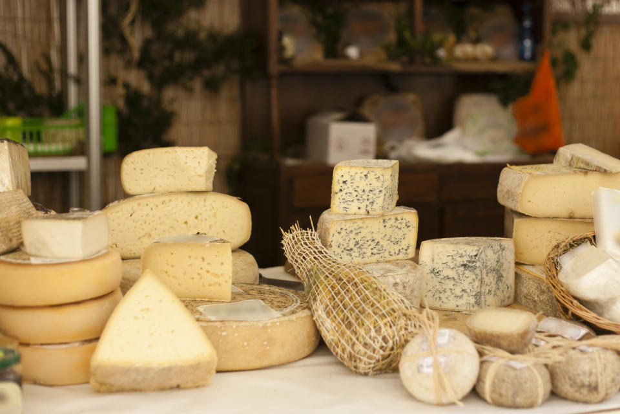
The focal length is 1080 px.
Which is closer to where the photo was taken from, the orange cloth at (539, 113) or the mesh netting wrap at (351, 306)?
The mesh netting wrap
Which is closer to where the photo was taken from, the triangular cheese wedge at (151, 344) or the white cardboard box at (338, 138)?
The triangular cheese wedge
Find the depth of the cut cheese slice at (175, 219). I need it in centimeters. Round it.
220 centimeters
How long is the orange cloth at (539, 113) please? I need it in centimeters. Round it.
40 centimeters
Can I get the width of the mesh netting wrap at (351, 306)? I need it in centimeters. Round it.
14 centimeters
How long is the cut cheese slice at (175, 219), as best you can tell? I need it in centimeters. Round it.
29 centimeters
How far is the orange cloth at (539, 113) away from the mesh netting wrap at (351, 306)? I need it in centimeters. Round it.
246 centimeters
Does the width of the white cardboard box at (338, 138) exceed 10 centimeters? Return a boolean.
True
